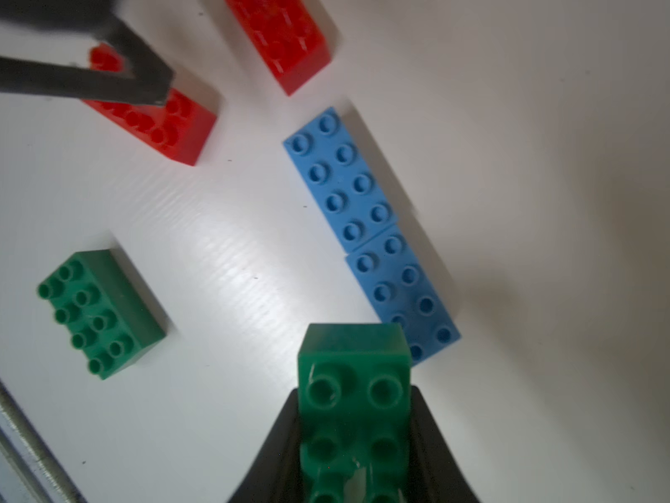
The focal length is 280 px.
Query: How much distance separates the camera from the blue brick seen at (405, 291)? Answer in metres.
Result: Depth: 0.141 m.
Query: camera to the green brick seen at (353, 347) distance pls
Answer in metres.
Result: Its depth is about 0.078 m.
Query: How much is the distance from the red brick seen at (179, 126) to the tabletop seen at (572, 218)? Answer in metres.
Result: Somewhere around 0.216 m.
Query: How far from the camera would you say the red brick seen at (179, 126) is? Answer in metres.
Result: The camera is 0.149 m from the red brick seen at (179, 126).
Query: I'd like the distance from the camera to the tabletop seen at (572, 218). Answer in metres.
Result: The tabletop seen at (572, 218) sits about 0.149 m away.
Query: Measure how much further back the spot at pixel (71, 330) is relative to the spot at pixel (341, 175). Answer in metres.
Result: The spot at pixel (71, 330) is farther by 0.025 m.
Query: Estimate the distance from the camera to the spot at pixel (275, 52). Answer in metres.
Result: It's about 0.141 m away.
